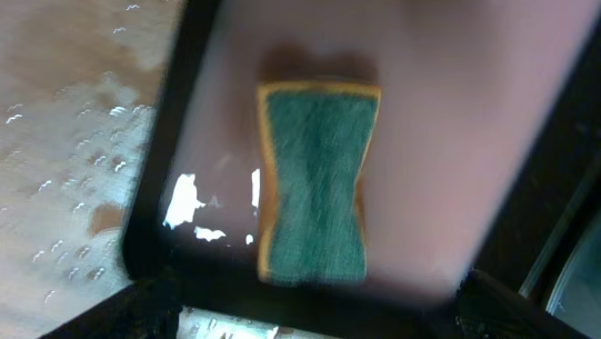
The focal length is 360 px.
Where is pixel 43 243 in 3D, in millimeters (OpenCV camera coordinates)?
(-128, 37, 188)

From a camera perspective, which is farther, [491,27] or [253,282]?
[253,282]

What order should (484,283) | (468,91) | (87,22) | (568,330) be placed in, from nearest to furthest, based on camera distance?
(568,330) → (484,283) → (87,22) → (468,91)

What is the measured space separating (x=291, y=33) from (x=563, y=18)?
13.9 cm

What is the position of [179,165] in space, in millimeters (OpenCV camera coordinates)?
(-58, -2, 177)

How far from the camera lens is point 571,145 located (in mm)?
176

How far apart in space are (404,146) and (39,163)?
0.177m

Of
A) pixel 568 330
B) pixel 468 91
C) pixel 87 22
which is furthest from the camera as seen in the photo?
pixel 468 91

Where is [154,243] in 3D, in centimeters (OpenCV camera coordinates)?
(-7.3, 3.7, 18.6)

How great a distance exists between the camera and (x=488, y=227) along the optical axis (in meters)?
0.206

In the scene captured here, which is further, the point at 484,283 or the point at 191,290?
the point at 191,290

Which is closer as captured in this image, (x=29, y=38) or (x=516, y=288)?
(x=29, y=38)

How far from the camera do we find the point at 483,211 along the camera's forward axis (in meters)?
0.203

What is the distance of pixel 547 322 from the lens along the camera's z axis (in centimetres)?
6.3

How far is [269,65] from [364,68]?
0.045m

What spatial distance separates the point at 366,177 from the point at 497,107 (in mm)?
79

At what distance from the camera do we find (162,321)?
9.0 cm

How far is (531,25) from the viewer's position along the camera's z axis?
0.172m

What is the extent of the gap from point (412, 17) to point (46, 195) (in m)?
0.195

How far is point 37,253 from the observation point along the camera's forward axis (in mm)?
189

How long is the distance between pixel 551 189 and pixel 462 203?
45 mm

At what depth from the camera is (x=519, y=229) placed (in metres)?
0.193

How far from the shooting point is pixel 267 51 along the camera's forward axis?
165 millimetres
